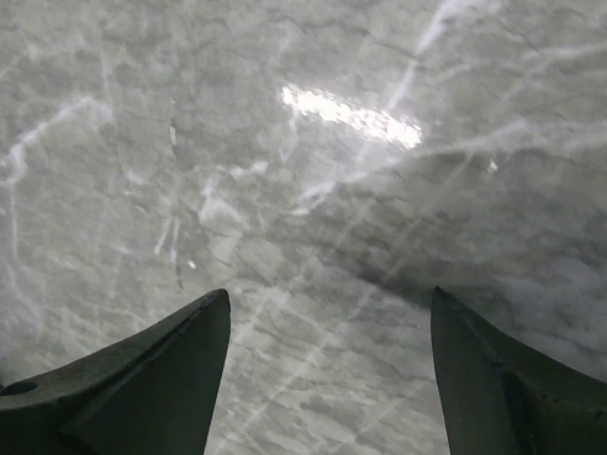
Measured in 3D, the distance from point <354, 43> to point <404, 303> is 80 millimeters.
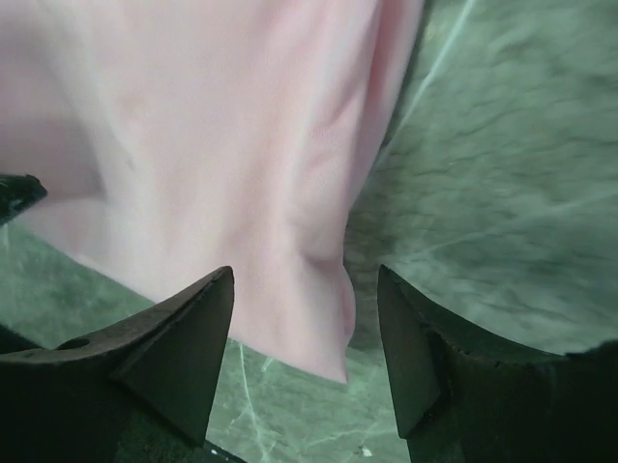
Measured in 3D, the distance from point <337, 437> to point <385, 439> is 34 millimeters.
